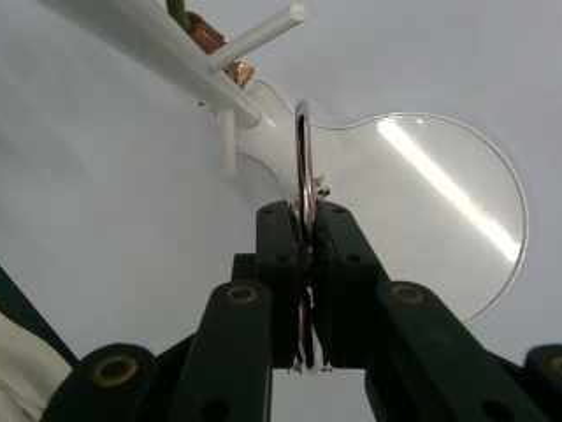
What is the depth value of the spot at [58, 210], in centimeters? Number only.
33.8

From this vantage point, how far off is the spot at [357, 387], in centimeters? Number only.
31.4

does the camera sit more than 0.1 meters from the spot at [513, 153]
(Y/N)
Y.

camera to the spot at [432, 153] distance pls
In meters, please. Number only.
0.288

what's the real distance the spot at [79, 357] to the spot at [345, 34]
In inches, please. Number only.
14.3

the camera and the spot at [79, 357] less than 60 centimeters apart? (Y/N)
Y.

